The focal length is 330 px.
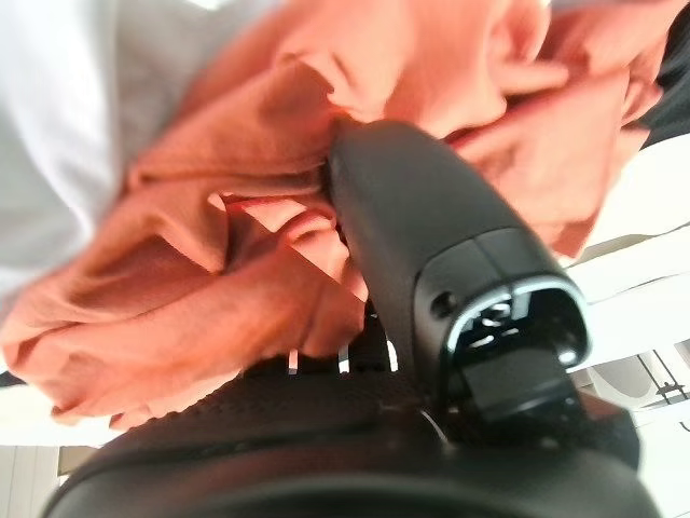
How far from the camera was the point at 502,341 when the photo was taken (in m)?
0.052

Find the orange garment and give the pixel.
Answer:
(217, 248)

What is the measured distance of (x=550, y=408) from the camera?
1.87 inches

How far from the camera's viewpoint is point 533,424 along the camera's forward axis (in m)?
0.048

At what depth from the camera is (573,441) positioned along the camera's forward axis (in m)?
0.048

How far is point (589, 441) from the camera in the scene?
4.7 centimetres
